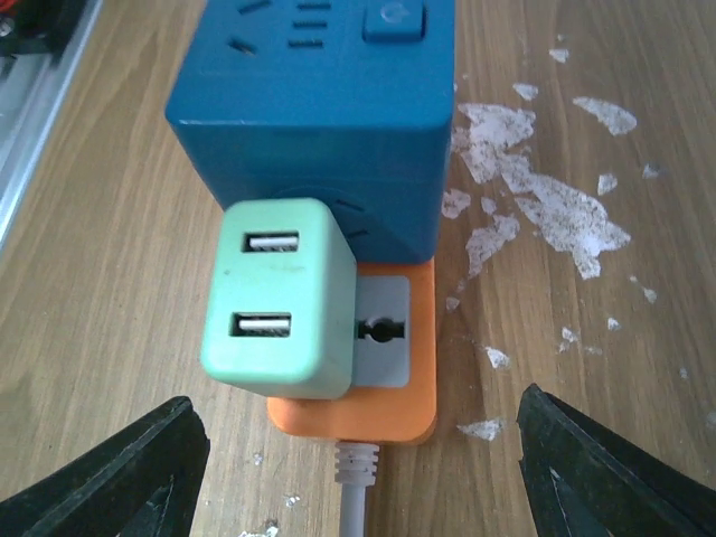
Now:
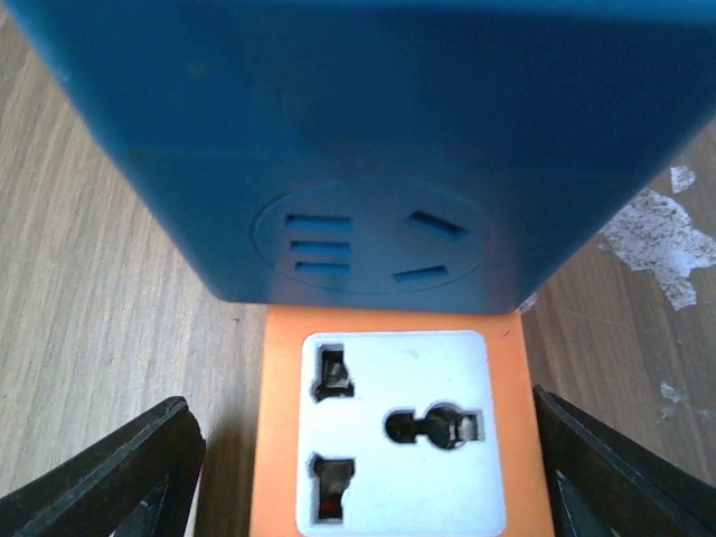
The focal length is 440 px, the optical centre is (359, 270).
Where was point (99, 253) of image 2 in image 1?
[190, 231]
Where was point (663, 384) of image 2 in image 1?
[564, 329]
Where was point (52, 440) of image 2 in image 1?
[162, 345]
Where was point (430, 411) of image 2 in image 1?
[377, 323]
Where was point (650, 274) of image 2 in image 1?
[568, 254]
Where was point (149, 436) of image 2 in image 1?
on the gripper
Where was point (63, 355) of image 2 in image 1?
[168, 295]
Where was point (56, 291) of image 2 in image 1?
[164, 255]
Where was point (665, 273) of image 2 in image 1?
[580, 253]
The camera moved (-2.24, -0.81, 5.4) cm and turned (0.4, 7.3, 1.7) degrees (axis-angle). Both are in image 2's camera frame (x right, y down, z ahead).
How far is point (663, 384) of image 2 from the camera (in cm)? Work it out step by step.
Match in image 1: (564, 329)
Lens distortion: small
Corrected for the turn = (564, 329) rotated by (-0.4, -7.3, -1.7) degrees = (501, 324)
Disparity in x = 501 - 663 = -162 px
Pixels from centre = 501 - 359 = 142 px
Depth = (focal length * move right - pixels from centre * move ahead) / disparity = (440 * (-2.24) - 142 * 5.4) / (-162) = (-985.6 - 766.8) / (-162) = -1752.4 / (-162) = 10.8 cm
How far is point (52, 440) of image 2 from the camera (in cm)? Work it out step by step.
Match in image 1: (162, 345)
Lens distortion: small
Corrected for the turn = (162, 345) rotated by (-0.4, -7.3, -1.7) degrees = (93, 361)
Disparity in y = 361 - 440 = -79 px
Pixels from centre = 361 - 270 = 91 px
Depth = (focal length * move down - pixels from centre * move ahead) / disparity = (440 * (-0.81) - 91 * 5.4) / (-79) = (-356.4 - 491.4) / (-79) = -847.8 / (-79) = 10.7 cm
